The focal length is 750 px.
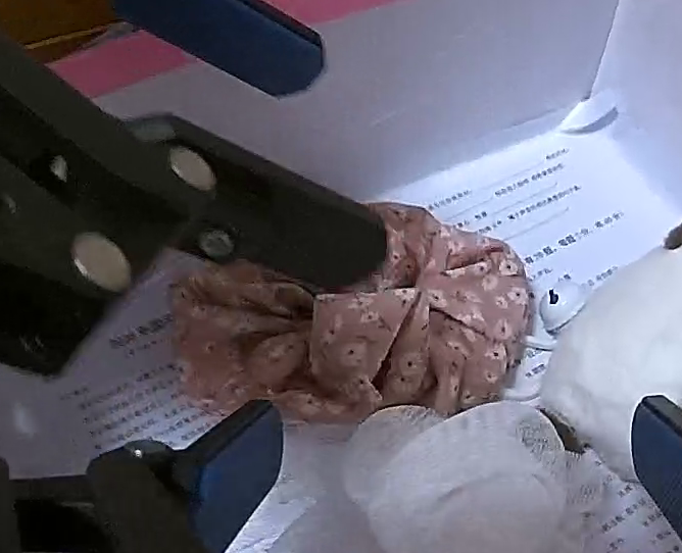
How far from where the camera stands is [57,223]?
8.0cm

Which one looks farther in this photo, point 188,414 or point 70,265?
point 188,414

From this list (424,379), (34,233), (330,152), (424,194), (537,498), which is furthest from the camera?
(424,194)

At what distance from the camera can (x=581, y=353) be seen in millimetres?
213

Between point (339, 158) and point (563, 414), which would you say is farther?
point (339, 158)

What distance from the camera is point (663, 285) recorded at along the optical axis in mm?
202

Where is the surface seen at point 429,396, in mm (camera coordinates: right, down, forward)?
(25, 35, 217)

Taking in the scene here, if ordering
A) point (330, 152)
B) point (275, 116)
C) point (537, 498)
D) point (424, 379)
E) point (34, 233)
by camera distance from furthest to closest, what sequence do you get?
point (330, 152), point (275, 116), point (424, 379), point (537, 498), point (34, 233)

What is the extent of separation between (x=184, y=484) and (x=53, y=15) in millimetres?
1039

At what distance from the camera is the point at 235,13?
0.536ft

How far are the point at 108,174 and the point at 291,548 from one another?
154mm

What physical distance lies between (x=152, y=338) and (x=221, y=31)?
0.127 metres

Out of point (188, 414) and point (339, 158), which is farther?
point (339, 158)

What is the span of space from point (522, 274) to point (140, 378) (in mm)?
134

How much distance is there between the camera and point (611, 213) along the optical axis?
295mm

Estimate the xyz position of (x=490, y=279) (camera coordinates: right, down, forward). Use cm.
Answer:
(4.8, 0.1, 24.2)

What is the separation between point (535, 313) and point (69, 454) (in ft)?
0.555

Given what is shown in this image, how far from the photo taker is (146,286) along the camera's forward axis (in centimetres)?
26.6

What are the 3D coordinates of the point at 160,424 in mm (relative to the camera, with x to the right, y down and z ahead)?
(-60, 48, 242)

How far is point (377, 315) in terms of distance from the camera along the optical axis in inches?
8.16

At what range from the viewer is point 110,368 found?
9.99 inches

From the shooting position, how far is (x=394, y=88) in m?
0.258
